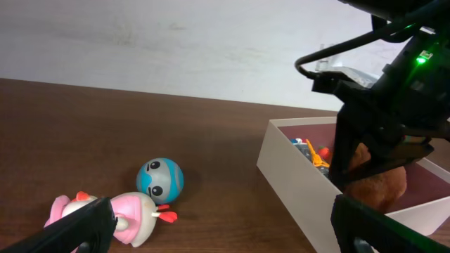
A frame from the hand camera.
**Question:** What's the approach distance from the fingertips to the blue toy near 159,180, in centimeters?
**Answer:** 14.4 cm

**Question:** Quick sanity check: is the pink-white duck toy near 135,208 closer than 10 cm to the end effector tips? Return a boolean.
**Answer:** false

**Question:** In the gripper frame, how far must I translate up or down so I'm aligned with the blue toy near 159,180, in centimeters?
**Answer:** down: 10.4 cm

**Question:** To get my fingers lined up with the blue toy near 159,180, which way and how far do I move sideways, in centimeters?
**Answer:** left: 7.8 cm

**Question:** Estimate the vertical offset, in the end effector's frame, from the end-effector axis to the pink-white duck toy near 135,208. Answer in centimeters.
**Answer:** down: 10.6 cm

